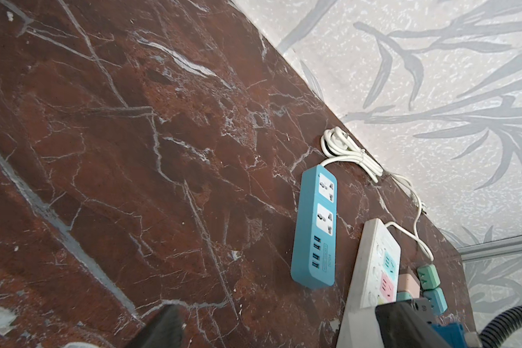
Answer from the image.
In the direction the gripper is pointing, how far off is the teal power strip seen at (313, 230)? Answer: About 0.223 m.
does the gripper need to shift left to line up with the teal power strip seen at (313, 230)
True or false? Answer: False.
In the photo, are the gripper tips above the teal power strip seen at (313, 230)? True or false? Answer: False.
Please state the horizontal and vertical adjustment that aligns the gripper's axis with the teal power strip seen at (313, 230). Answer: Right by 0.038 m / down by 0.148 m.
